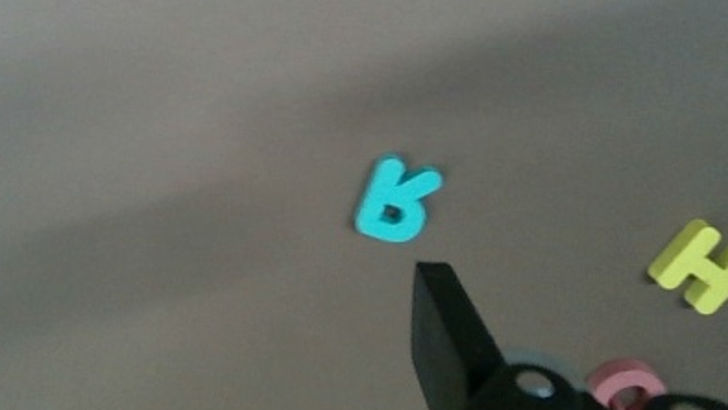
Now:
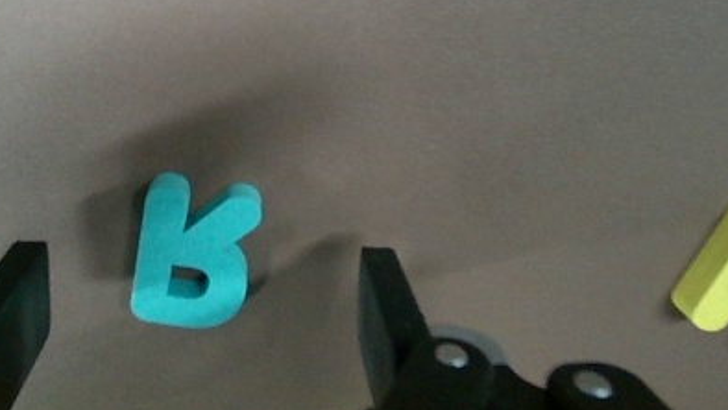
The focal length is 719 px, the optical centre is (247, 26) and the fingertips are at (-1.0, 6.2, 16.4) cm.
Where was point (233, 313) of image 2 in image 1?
[413, 236]
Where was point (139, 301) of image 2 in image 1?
[362, 221]
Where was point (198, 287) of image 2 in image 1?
[394, 218]
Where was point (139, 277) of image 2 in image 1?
[364, 207]
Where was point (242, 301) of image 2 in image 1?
[420, 230]
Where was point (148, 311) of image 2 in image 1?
[367, 228]
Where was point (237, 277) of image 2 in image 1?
[420, 216]
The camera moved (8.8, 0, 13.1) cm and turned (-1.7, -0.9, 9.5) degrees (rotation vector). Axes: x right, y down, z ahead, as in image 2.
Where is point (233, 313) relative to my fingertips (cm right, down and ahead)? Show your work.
Same point in image 1: (413, 236)
Lens distortion: small
With the camera's turn undone = (413, 236) rotated by (1.7, 0.9, -9.5) degrees = (454, 183)
Shift in x = 454 - 233 = 221 px
Pixels from centre = 454 - 247 = 207 px
Depth = (focal length * move right - pixels from centre * move ahead) / shift = (719 * 8.8 - 207 * 13.1) / 221 = (6327.2 - 2711.7) / 221 = 3615.5 / 221 = 16.4 cm
Right of the camera = (x - centre x) * depth / focal length = (233 - 247) * 16.4 / 719 = -0.3 cm
Down from the camera = (y - centre y) * depth / focal length = (313 - 26) * 16.4 / 719 = 6.5 cm
Offset = (right, down, depth) - fingertips = (-0.3, 6.5, 16.4) - (-1.0, 6.2, 16.4) = (0.7, 0.3, 0.0) cm
Between the fingers? yes
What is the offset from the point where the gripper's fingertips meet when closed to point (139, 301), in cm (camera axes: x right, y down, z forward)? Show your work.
Same point in image 1: (362, 221)
Lens distortion: small
With the camera's turn undone = (362, 221) rotated by (1.7, 0.9, -9.5) degrees = (401, 176)
Shift in x = 401 - 139 = 262 px
Pixels from centre = 401 - 247 = 154 px
Depth = (focal length * move right - pixels from centre * move ahead) / shift = (719 * 8.8 - 154 * 13.1) / 262 = (6327.2 - 2017.4) / 262 = 4309.8 / 262 = 16.4 cm
Right of the camera = (x - centre x) * depth / focal length = (139 - 247) * 16.4 / 719 = -2.5 cm
Down from the camera = (y - centre y) * depth / focal length = (301 - 26) * 16.4 / 719 = 6.3 cm
Offset = (right, down, depth) - fingertips = (-2.5, 6.3, 16.4) - (-1.0, 6.2, 16.4) = (-1.5, 0.1, 0.0) cm
Between the fingers? yes
